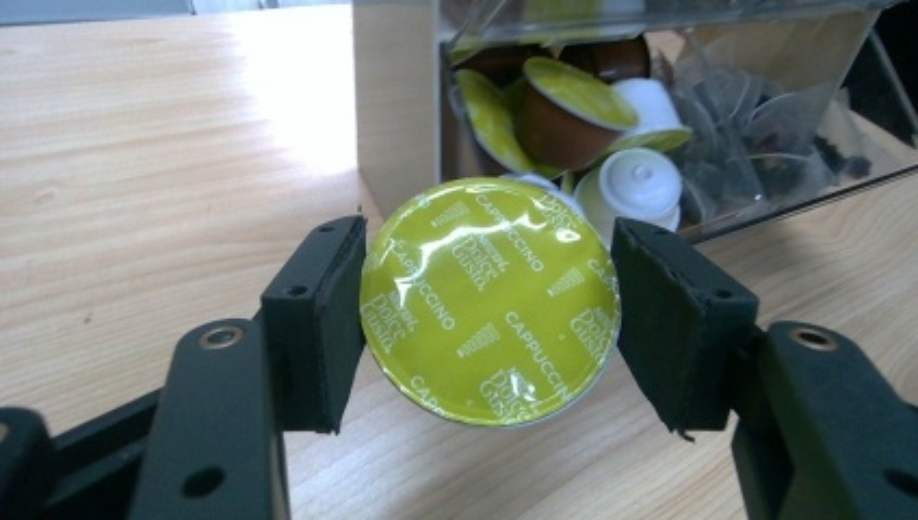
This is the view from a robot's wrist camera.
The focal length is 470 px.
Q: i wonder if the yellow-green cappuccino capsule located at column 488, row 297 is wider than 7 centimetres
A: Nope.
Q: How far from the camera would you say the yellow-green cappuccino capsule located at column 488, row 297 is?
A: It's roughly 86 millimetres from the lens.
